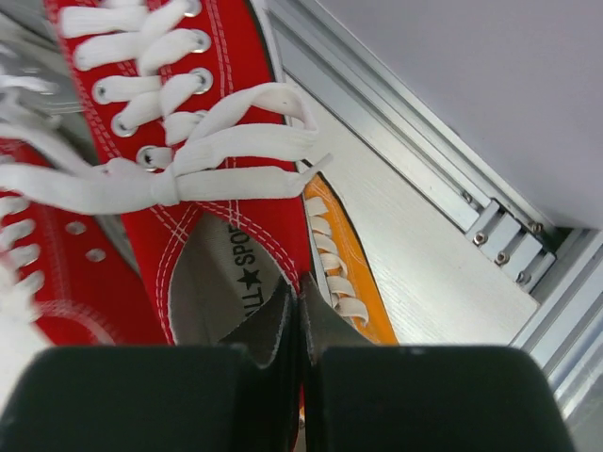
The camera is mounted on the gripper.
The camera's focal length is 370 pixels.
Prompt: Which one is less deep in the scene, the surface at x=282, y=290 or the surface at x=85, y=133?
Response: the surface at x=282, y=290

Prompt: What's the distance to the surface at x=452, y=122 from the camera position?
Response: 13.2 in

Prompt: Say how far the surface at x=523, y=245 is from the surface at x=85, y=133.
Response: 14.8 in

Prompt: The surface at x=523, y=245 and the surface at x=359, y=265: which one is nearer to the camera?
Response: the surface at x=359, y=265

Prompt: How far back from the lens is the surface at x=351, y=173?
Response: 12.3 in

Prompt: Estimate depth: the surface at x=585, y=246.
Response: 13.4 in

